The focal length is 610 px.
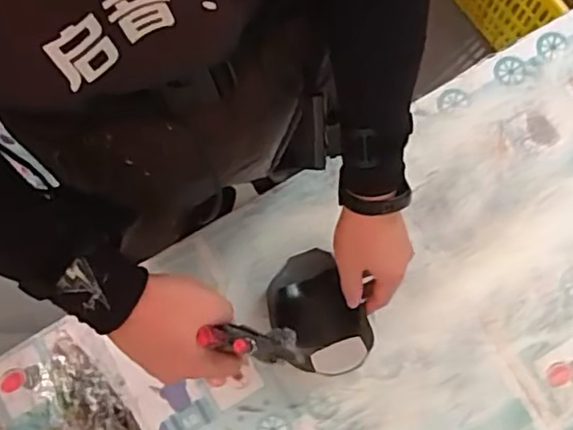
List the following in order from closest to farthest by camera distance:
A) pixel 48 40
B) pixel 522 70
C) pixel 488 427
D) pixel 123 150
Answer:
pixel 48 40 < pixel 123 150 < pixel 488 427 < pixel 522 70

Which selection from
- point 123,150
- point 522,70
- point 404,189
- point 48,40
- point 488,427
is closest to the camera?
point 48,40

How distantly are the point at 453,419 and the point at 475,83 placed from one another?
0.412 metres

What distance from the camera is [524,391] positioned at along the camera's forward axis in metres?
0.699

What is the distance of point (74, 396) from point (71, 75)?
487 mm

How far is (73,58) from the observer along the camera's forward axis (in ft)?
1.091

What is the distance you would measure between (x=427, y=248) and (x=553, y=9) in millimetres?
797

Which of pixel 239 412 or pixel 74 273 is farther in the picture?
pixel 239 412

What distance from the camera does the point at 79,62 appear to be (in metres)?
0.337

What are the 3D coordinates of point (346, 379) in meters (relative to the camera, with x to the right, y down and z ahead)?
(0.069, 0.191, 0.710)

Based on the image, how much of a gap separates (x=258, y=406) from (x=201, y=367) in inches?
8.83

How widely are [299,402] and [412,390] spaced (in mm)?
129

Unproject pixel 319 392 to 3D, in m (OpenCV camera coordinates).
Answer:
(0.038, 0.205, 0.706)

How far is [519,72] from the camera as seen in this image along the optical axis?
0.779 metres

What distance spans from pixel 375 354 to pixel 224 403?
0.599ft

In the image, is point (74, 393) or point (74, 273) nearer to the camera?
point (74, 273)

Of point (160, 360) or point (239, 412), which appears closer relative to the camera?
point (160, 360)

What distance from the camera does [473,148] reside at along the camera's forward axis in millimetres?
763

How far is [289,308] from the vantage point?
2.277 feet

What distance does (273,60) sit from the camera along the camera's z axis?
18.82 inches

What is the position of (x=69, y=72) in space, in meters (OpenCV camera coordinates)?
(-0.120, -0.078, 0.337)

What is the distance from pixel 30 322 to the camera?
122.1 cm

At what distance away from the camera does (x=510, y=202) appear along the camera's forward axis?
74.4 centimetres
